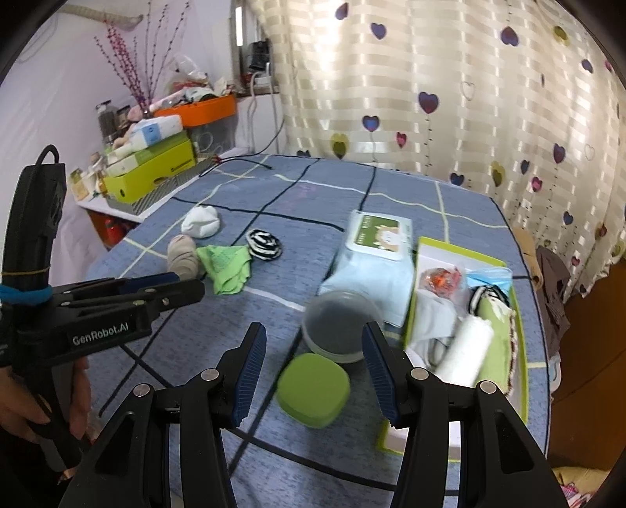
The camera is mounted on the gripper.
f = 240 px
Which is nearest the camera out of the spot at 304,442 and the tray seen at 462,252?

the spot at 304,442

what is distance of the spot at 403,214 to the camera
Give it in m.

approximately 0.424 m

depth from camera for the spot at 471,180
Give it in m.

approximately 0.559 m

